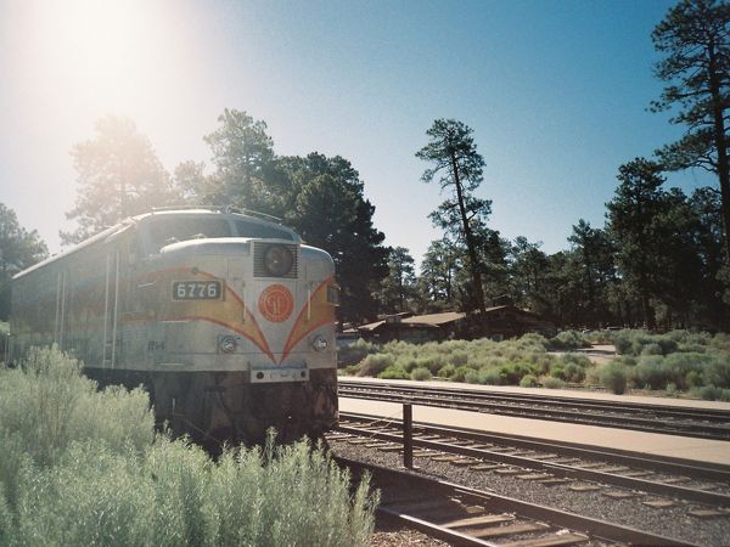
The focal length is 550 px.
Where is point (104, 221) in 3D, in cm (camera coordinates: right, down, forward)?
(-2177, -432, 4592)

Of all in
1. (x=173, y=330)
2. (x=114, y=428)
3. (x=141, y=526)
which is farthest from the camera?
(x=173, y=330)

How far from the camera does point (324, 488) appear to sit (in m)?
4.01

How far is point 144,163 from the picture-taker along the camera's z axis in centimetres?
4606

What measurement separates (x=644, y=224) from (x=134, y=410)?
60138 millimetres

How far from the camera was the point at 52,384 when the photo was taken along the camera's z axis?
21.5 ft

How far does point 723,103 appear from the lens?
25538 millimetres

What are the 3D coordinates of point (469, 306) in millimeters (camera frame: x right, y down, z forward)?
(10091, 3245, 54039)

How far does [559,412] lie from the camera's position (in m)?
12.7

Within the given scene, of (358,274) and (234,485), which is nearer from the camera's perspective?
(234,485)

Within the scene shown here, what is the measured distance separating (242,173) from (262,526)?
4543 centimetres

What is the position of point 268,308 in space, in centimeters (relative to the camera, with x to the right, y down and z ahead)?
(-140, 50, 799)

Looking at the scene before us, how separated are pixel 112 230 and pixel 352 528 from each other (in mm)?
8270

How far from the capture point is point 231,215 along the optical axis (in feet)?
30.7

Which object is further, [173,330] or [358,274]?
[358,274]

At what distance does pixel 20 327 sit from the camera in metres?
16.8

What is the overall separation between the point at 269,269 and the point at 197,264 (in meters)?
1.01

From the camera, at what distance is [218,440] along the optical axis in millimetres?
7361

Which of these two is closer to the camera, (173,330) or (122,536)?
(122,536)

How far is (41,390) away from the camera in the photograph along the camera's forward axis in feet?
21.3

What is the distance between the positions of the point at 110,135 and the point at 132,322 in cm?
4250

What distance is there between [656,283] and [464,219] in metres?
30.7

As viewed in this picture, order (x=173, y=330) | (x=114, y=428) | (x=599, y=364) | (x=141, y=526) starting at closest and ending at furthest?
1. (x=141, y=526)
2. (x=114, y=428)
3. (x=173, y=330)
4. (x=599, y=364)
